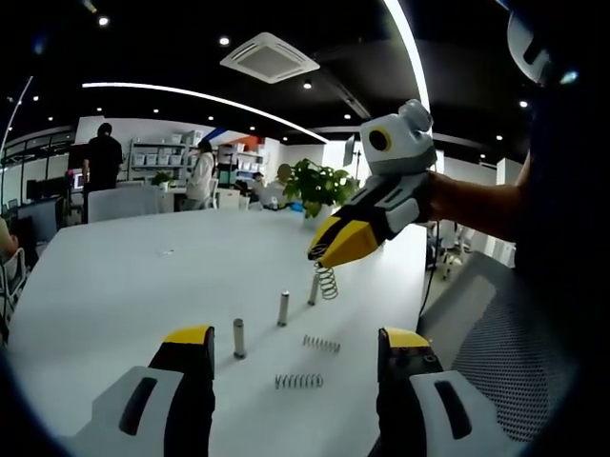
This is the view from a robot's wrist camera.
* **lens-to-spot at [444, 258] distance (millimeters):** 3154
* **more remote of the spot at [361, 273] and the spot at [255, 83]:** spot at [255, 83]
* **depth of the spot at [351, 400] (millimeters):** 159
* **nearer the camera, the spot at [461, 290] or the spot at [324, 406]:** spot at [324, 406]
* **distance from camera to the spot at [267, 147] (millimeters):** 6083
